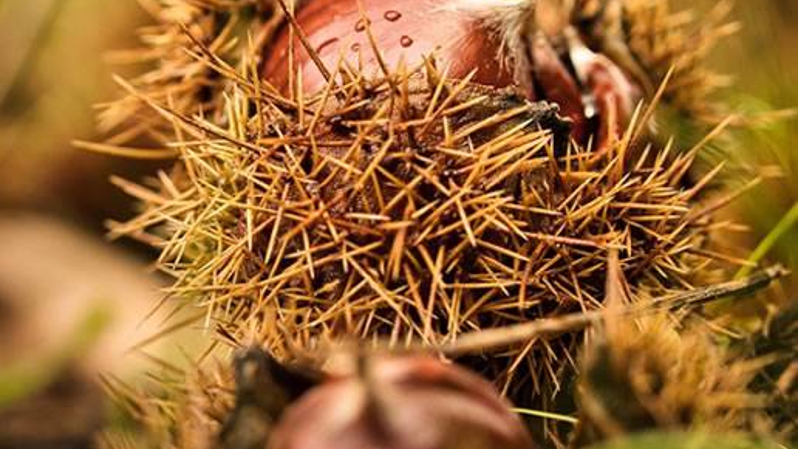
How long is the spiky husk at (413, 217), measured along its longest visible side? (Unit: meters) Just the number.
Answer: 0.065
